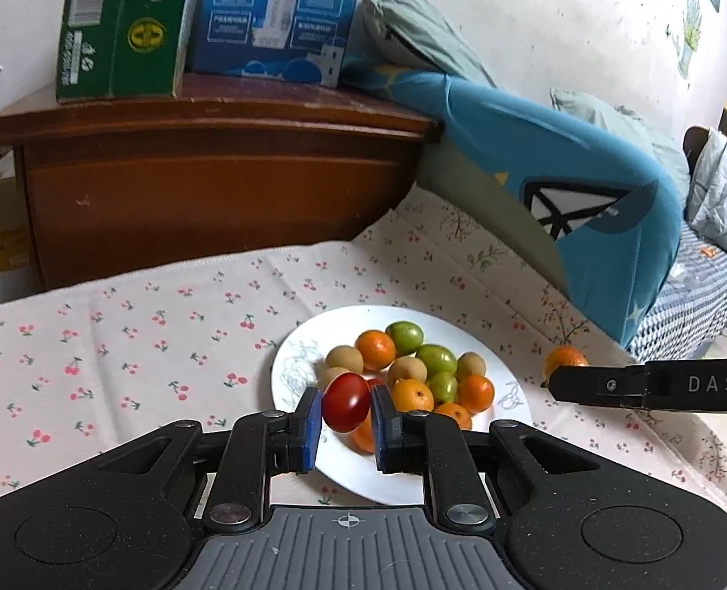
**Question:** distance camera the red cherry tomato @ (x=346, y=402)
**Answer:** 14.2cm

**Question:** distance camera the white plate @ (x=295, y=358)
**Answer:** 30.3cm

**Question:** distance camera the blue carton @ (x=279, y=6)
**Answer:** 48.1cm

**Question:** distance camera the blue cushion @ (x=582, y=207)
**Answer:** 31.9cm

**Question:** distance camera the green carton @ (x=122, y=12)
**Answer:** 23.1cm

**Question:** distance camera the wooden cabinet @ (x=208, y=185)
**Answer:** 38.0cm

